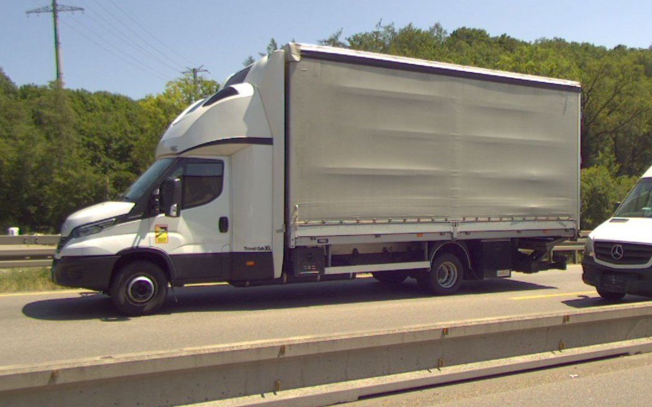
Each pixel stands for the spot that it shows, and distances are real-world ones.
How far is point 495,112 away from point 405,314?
14.4 feet

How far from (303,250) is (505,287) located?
3.93 m

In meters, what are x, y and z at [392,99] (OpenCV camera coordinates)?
(1.09, -1.62, 9.76)

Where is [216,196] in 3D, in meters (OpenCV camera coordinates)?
(-1.56, -0.11, 8.86)

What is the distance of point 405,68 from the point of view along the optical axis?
9.82 metres

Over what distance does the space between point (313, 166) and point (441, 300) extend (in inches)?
113

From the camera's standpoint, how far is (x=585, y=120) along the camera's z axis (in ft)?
38.6

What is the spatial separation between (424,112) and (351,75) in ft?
4.72

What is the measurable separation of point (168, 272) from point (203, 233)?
685 millimetres

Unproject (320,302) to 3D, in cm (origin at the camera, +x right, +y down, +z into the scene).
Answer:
(-7, 144, 919)

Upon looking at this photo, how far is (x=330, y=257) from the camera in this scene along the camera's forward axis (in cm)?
943

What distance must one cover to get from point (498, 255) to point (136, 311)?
6.53m

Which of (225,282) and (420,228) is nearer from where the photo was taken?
(225,282)

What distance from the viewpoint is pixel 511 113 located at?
10.9 m

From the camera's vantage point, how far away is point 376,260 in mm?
9820

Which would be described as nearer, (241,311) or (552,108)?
(241,311)

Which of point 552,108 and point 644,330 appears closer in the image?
point 644,330

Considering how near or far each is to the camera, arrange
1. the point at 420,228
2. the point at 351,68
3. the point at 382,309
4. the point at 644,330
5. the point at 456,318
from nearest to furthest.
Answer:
the point at 644,330 < the point at 456,318 < the point at 382,309 < the point at 351,68 < the point at 420,228

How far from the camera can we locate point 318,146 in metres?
9.33

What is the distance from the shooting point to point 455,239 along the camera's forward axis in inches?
438

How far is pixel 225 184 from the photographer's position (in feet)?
29.5

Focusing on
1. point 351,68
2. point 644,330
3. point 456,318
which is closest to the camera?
point 644,330

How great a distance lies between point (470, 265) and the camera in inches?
425
